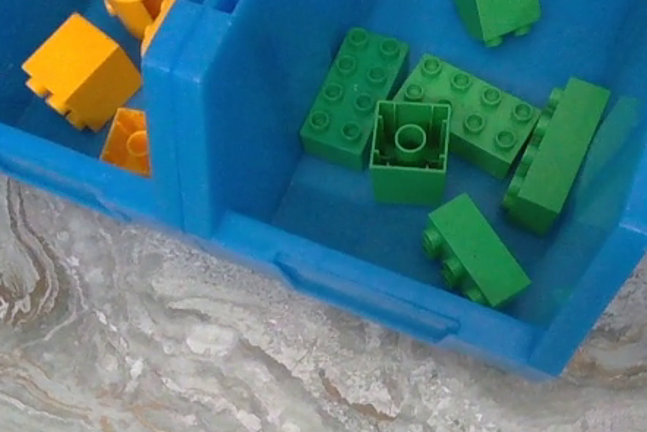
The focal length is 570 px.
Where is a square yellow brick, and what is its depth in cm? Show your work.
Location: (82, 72)
Edges: (51, 107), (114, 42)
Span in the image = sqrt((114 - 51)^2 + (107 - 42)^2) = 91 px
Physical span ≈ 4.4 cm
Distance from the camera = focal length * physical span / span in the image = 570 * 4.4 / 91 = 27.6 cm
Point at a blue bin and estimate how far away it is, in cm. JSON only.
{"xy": [239, 57], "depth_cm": 19.6}
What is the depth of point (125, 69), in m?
0.289
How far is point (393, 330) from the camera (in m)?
0.266
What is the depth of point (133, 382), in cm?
26.8
